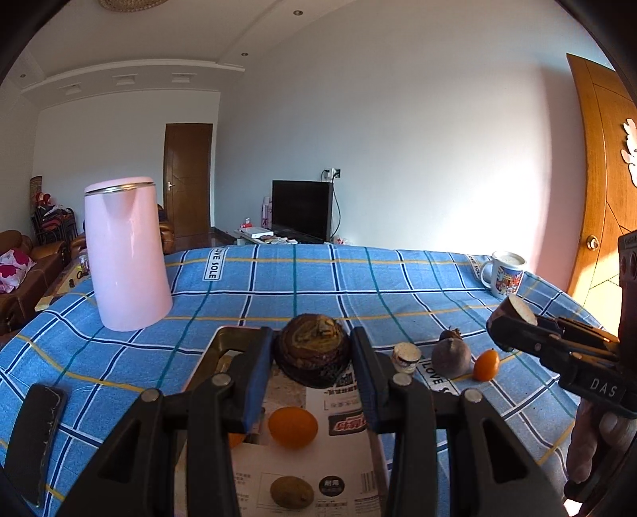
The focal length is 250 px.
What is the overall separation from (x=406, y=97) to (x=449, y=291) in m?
1.353

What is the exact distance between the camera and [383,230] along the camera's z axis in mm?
1541

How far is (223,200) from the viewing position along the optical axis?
365.2 centimetres

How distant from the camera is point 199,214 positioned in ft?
12.999

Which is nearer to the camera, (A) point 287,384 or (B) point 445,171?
(A) point 287,384

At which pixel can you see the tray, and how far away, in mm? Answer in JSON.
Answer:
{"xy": [223, 334], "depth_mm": 247}

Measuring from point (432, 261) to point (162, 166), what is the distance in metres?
4.203

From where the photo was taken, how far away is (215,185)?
153.11 inches

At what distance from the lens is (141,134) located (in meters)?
2.723

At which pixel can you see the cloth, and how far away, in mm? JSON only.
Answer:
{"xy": [278, 278], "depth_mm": 440}

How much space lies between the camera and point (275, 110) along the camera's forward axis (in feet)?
7.191

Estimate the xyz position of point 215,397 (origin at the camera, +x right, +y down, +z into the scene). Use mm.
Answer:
(-31, 40, 66)

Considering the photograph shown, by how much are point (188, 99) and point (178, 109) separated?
25.4 centimetres

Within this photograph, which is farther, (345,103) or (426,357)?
(345,103)

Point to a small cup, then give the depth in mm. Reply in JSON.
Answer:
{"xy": [405, 356], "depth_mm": 239}

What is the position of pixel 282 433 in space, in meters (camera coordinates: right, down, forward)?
(-0.022, 0.122, 0.155)

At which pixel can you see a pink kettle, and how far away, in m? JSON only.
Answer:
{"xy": [125, 254], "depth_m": 0.256}

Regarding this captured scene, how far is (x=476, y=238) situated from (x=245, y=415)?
137.2 centimetres

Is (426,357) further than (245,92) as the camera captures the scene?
No

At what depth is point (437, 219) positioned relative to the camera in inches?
48.70

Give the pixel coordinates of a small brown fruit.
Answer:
(291,492)

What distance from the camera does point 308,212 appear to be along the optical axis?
6.003 feet

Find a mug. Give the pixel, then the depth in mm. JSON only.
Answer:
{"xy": [503, 274], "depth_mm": 423}
